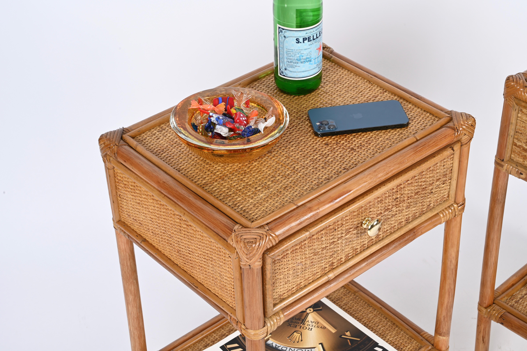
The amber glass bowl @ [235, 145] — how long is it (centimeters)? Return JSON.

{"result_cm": 15.4}

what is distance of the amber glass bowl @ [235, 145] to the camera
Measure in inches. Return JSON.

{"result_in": 56.4}

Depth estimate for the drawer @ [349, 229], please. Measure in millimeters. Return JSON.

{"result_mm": 1463}

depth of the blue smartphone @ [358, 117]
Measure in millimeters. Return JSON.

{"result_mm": 1557}

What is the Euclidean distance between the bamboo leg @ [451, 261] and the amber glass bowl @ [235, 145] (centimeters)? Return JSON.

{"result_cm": 43.5}

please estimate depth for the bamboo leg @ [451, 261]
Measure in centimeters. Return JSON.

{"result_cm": 166.1}

